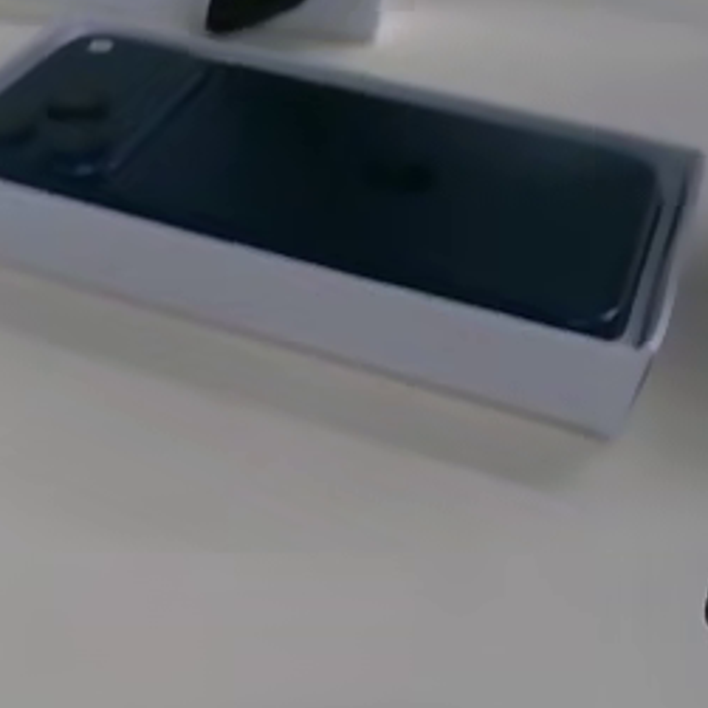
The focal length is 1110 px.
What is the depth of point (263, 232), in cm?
23.2
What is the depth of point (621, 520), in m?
0.202
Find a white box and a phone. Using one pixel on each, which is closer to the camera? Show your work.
White box: pixel (432, 339), depth ≈ 22.2 cm
Phone: pixel (125, 119), depth ≈ 25.9 cm
Comparison: 22.2 < 25.9
Closer to the camera: white box
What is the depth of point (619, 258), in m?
0.231
